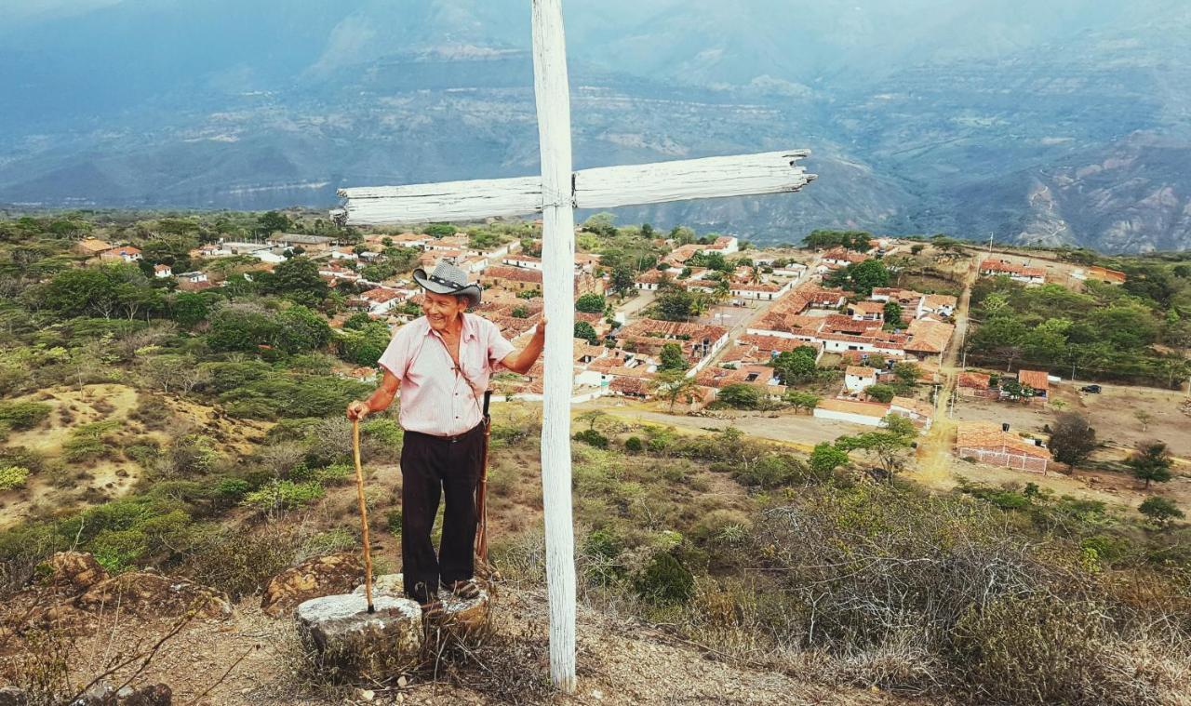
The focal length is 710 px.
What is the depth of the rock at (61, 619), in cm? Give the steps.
Endpoints: (36, 613), (95, 626)
Actual size ≈ 34.3 cm
Size in the image = √((95 − 36)² + (626 − 613)²) = 60 px
Depth = focal length × actual size ÷ size in the image = 710 × 34.3 ÷ 60 = 405.9 cm
